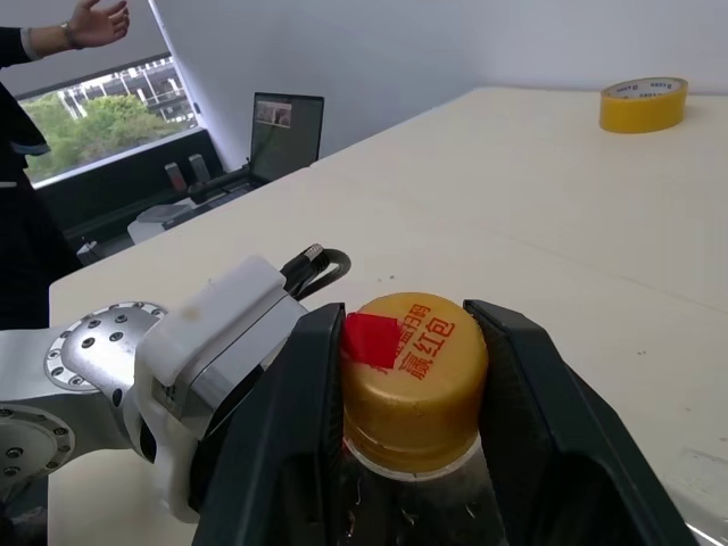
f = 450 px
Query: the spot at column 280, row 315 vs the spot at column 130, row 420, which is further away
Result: The spot at column 130, row 420.
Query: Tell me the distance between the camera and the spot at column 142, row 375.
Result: 12 cm.
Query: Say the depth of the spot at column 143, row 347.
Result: 11 cm.
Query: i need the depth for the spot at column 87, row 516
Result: 27 cm.
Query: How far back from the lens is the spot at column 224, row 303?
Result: 12 cm.
